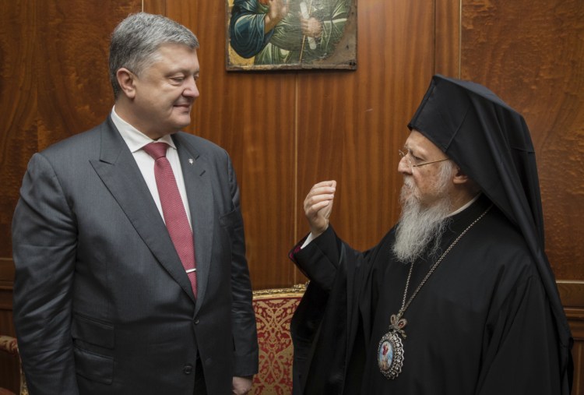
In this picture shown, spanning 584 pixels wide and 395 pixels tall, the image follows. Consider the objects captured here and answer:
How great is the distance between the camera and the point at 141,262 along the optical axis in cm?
213

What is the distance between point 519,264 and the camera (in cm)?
197

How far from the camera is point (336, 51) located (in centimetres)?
352

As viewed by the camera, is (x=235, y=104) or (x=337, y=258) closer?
(x=337, y=258)

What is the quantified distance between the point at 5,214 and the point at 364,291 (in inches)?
102

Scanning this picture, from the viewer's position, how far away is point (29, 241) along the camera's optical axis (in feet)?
6.82

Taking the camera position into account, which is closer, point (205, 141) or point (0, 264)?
point (205, 141)

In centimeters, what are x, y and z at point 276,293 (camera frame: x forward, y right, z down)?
(326, -8, 50)

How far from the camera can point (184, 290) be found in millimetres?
2180

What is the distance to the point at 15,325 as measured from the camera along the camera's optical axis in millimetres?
2166

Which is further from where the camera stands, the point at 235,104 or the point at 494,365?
the point at 235,104

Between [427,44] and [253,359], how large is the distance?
201cm

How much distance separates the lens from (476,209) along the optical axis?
2.20 metres

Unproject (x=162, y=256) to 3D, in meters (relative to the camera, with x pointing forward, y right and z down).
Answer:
(2.14, -0.45, 0.20)

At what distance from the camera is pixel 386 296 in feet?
7.72

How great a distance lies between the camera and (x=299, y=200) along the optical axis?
3.70 metres

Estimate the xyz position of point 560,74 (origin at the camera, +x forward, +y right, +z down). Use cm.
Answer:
(338, 146, -67)

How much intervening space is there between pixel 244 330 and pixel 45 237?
0.91 metres

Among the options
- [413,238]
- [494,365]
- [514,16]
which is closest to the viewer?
[494,365]

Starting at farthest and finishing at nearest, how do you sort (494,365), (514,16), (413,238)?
1. (514,16)
2. (413,238)
3. (494,365)

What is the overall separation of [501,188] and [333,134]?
1715mm

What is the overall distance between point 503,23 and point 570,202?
105 cm

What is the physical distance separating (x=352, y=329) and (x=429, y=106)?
3.01 ft
